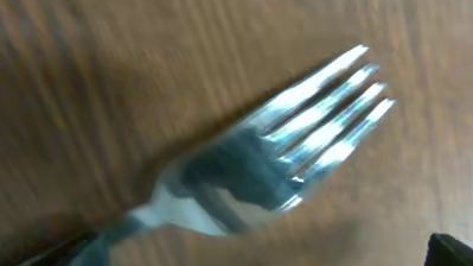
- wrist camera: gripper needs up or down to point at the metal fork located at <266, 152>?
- Up
